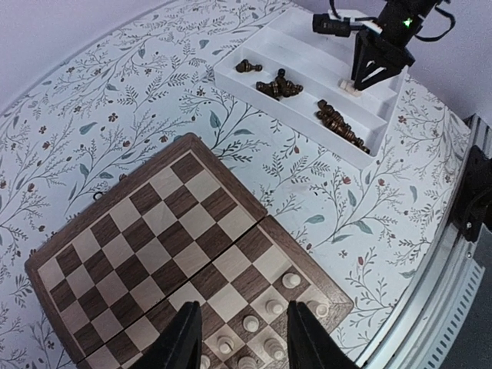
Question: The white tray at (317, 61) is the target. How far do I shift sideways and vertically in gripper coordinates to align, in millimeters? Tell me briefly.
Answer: Move 128 millimeters right and 98 millimeters up.

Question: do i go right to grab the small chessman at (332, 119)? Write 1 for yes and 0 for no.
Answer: 1

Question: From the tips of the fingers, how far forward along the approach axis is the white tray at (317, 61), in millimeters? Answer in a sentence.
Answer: The gripper's remaining advance to be level with the white tray at (317, 61) is 409 millimeters.

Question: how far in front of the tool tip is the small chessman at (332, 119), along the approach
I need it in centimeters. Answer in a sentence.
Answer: Looking down the gripper's axis, the fingertips are behind the small chessman at (332, 119) by 29.8 centimeters.

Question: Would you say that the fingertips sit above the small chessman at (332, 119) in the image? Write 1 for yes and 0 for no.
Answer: 0.

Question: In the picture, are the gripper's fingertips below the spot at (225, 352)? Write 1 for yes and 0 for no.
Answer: 0.

